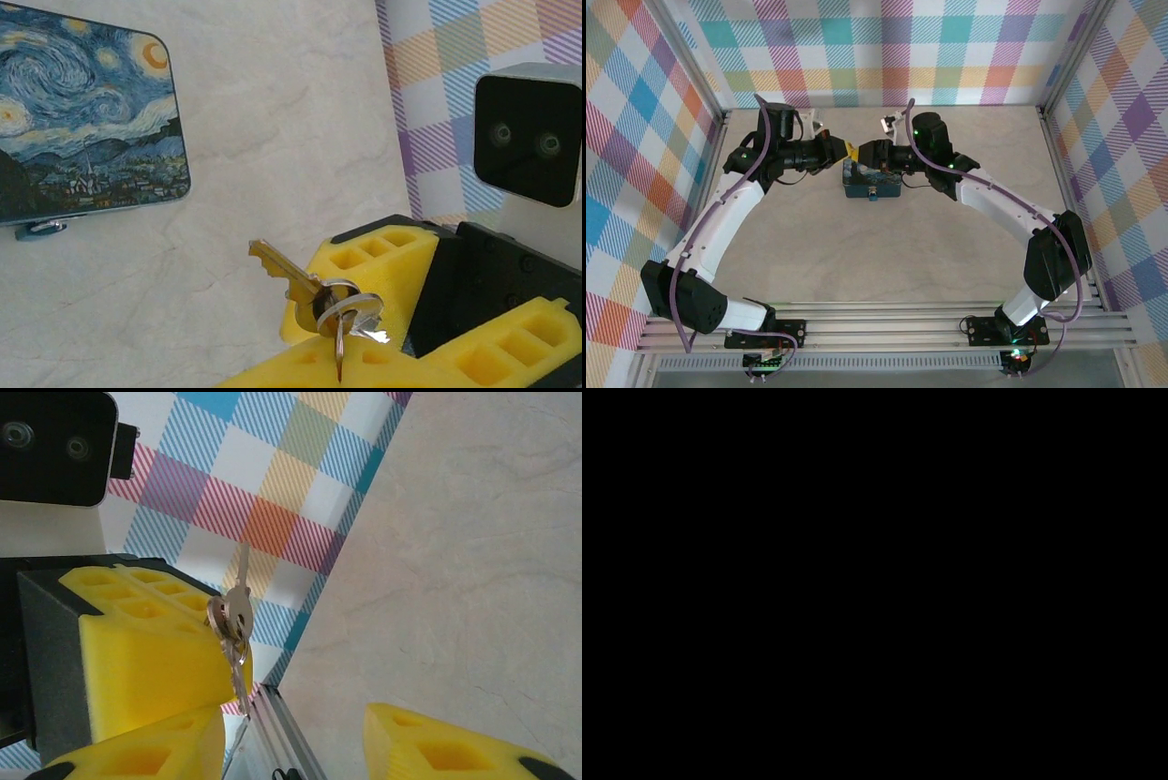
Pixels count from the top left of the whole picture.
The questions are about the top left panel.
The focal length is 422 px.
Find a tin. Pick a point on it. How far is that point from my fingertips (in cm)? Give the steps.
Where the fingertips would meet: at (340, 359), depth ≈ 9.3 cm
Tin: at (86, 113), depth ≈ 27.2 cm
Forward = object depth - fingertip depth = 27.2 - 9.3 = 17.9 cm
Right of the fingertips ≈ -16.4 cm
Down from the fingertips ≈ -9.2 cm
Distance = √(forward² + right² + down²) = √(17.9² + (-16.4)² + (-9.2)²) = 26.0 cm
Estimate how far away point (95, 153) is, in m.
0.274
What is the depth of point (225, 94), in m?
0.464
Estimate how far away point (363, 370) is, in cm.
7.4
